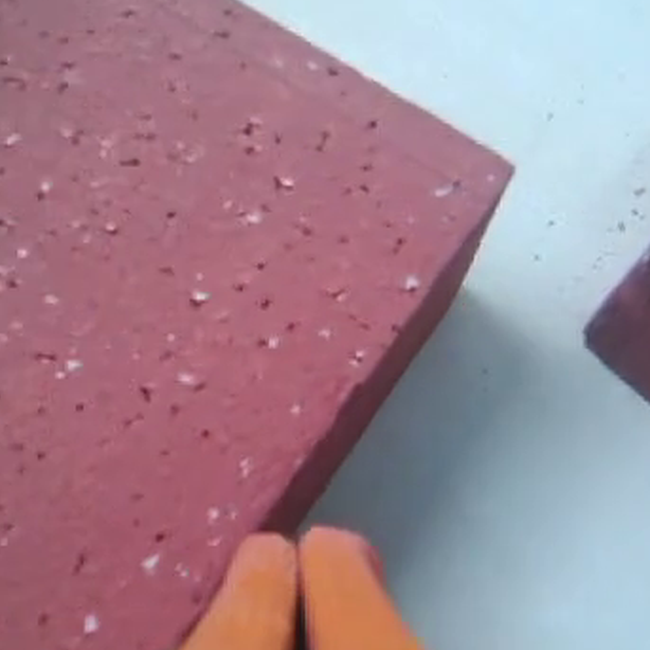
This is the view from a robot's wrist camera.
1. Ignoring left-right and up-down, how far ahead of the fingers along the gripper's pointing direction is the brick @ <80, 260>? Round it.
4 cm ahead.
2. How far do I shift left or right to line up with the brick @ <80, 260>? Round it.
3 cm left, approximately.
